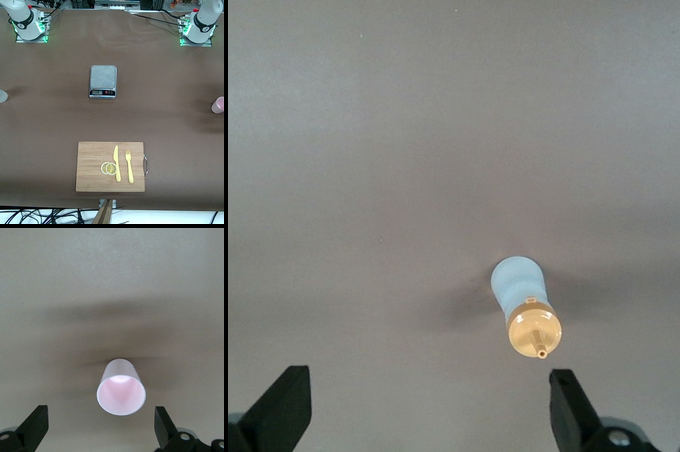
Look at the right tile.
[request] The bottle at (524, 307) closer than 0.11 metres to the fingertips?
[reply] No.
